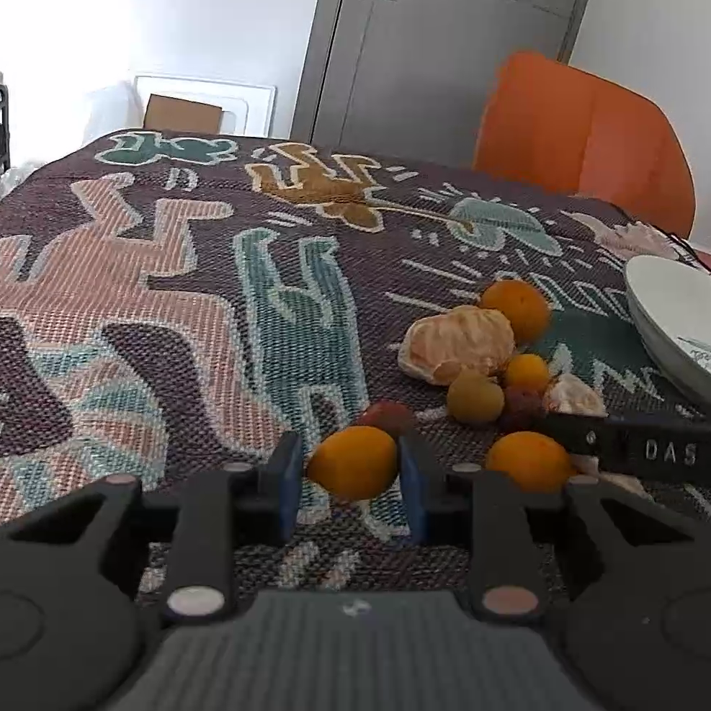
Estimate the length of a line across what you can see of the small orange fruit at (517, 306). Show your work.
Actual size ≈ 4.2 cm
Opposite edges: (494, 283), (543, 332)
Size in pixels = √((543 − 494)² + (332 − 283)²) = 69 px
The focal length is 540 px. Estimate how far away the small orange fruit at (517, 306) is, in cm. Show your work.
Depth = focal length × actual size / size in pixels = 540 × 4.2 / 69 = 32.9 cm
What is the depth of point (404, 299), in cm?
33.4
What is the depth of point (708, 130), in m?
1.050
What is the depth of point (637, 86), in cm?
130.4
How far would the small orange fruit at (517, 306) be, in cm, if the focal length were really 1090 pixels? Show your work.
Depth = focal length × actual size / size in pixels = 1090 × 4.2 / 69 = 66.3 cm
